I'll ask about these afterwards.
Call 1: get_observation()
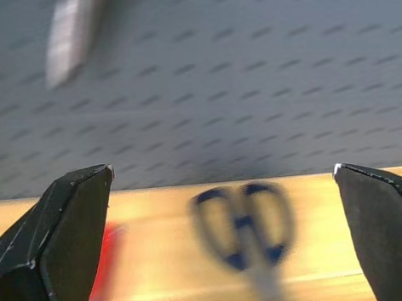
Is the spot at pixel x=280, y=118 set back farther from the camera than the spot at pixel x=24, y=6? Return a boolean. true
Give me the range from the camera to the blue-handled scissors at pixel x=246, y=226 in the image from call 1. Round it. roughly 28 cm
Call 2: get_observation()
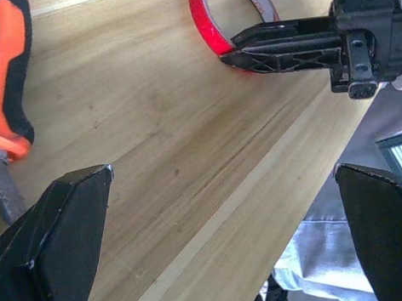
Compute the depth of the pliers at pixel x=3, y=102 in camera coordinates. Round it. roughly 12 cm
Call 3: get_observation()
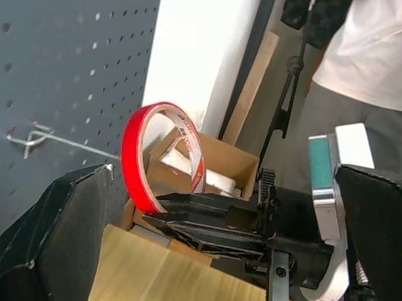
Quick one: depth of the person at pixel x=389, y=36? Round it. roughly 84 cm
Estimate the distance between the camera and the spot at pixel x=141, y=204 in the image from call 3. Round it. roughly 19 cm
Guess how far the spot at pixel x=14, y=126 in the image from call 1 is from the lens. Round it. roughly 25 cm
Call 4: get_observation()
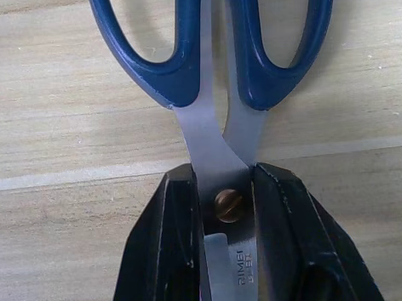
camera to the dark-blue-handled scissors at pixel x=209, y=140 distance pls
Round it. roughly 10 cm
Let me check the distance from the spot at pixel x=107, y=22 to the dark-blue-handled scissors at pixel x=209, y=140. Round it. roughly 4 cm
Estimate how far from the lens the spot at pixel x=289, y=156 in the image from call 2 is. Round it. roughly 25 cm
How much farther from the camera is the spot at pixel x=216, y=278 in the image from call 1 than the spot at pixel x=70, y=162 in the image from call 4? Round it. 13 cm
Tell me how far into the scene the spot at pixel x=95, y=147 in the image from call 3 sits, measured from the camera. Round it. roughly 35 cm
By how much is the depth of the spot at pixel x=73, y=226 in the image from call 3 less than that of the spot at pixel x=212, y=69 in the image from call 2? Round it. 15 cm
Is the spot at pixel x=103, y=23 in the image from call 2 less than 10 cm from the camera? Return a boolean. false
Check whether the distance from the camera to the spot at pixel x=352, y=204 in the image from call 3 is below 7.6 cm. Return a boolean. false
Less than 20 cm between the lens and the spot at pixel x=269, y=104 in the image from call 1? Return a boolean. false
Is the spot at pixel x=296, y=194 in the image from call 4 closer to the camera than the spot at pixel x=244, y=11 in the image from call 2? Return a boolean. true
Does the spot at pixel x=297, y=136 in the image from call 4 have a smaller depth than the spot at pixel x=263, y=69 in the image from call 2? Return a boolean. true
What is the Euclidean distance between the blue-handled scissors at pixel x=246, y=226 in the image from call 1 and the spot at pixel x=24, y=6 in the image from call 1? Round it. roughly 22 cm
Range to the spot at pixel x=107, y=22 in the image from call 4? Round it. roughly 9 cm
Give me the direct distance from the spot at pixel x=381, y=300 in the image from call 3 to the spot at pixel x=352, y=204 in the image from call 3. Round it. roughly 3 cm
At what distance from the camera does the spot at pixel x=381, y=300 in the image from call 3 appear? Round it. roughly 8 cm
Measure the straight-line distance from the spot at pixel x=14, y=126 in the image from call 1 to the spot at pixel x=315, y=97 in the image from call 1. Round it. roughly 23 cm
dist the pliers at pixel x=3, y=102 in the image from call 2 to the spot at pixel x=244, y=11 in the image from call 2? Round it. roughly 21 cm
